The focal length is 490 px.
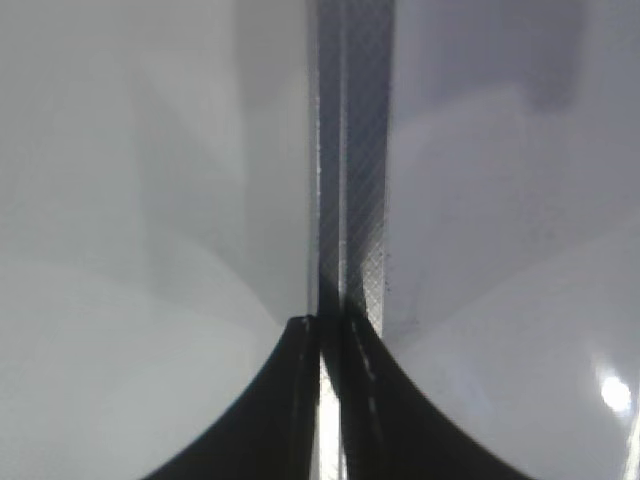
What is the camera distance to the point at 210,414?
141 mm

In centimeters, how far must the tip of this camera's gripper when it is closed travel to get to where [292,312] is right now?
2.0

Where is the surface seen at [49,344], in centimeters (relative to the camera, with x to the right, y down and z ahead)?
(-7.0, 3.1, 12.8)

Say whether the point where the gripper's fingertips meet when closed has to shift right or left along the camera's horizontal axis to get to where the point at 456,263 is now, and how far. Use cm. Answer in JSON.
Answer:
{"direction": "right", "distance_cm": 3.3}

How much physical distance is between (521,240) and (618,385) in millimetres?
60

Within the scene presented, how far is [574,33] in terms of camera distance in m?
0.115

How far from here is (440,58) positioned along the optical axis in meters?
0.112

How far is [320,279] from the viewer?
12.6 cm

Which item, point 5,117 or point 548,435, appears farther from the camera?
point 548,435

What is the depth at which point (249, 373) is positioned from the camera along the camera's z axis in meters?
0.138

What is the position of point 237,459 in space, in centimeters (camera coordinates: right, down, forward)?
(-1.1, 3.1, 6.4)

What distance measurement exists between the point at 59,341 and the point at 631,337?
158 millimetres

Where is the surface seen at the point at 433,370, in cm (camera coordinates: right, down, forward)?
(3.2, 4.1, 13.8)

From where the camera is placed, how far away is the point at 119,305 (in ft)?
0.417

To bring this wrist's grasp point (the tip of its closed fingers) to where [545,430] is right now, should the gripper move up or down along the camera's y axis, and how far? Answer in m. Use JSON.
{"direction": "down", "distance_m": 0.027}

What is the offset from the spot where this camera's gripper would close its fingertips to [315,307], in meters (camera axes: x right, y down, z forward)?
(-0.004, -0.013, 0.013)

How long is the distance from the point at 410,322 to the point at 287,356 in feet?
0.158

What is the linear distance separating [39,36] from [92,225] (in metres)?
0.043

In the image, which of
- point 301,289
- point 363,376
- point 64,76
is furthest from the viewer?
point 301,289

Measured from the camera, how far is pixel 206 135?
116mm

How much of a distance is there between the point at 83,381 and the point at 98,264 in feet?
0.113

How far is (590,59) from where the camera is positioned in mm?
116

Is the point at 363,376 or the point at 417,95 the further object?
the point at 417,95

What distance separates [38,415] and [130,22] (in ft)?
0.346

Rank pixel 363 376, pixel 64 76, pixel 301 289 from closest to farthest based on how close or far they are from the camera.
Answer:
pixel 363 376, pixel 64 76, pixel 301 289

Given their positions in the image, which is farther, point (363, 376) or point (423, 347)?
point (423, 347)

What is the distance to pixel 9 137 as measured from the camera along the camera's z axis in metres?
0.112
